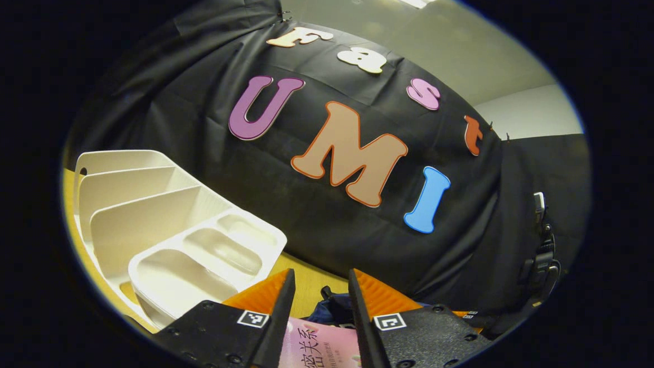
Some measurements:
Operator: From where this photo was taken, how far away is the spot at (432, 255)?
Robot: Around 24.4 inches.
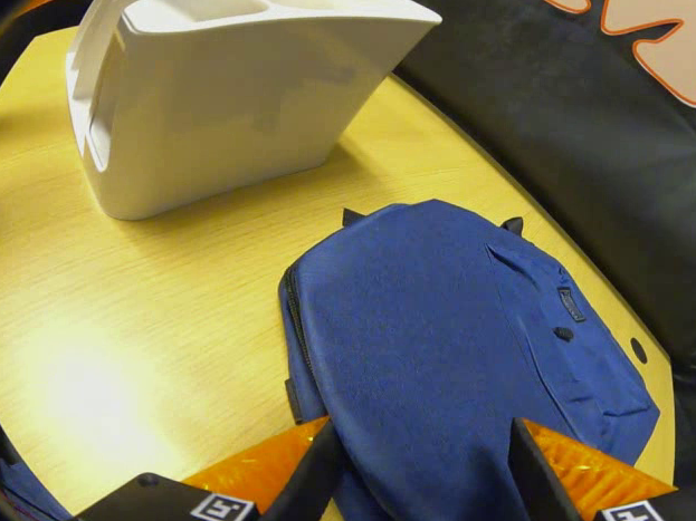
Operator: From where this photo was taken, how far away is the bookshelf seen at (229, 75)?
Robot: Around 7.1 inches.
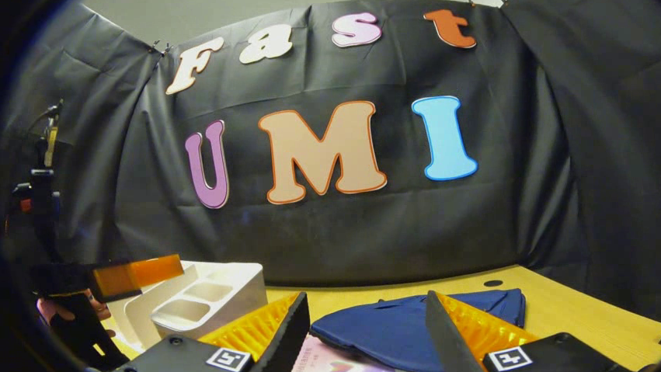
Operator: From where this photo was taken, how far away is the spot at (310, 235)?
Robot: Around 31.6 inches.
